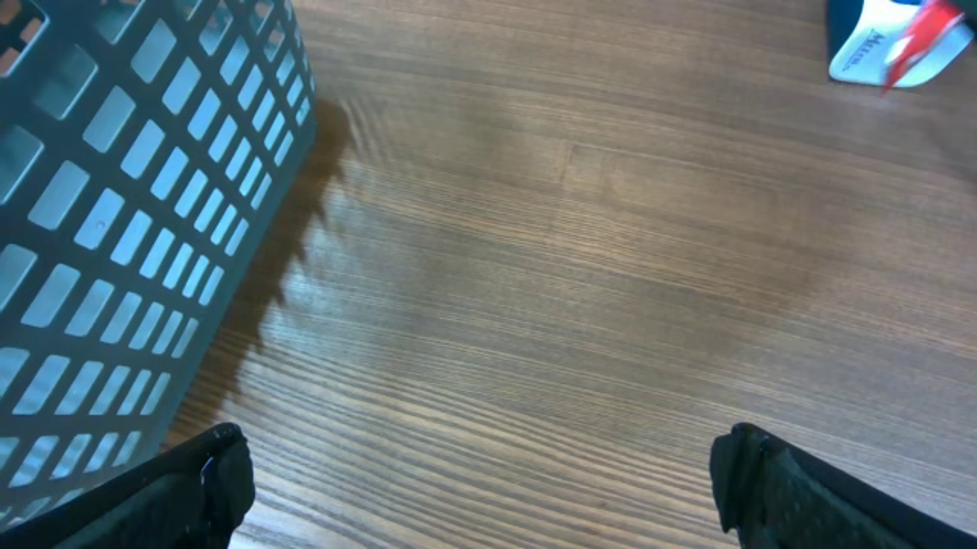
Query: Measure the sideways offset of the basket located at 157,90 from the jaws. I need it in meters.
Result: 0.15m left
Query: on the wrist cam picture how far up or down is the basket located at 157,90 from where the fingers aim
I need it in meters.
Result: 0.05m up
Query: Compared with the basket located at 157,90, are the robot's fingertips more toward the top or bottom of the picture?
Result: bottom
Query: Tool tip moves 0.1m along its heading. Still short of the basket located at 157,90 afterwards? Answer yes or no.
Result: yes
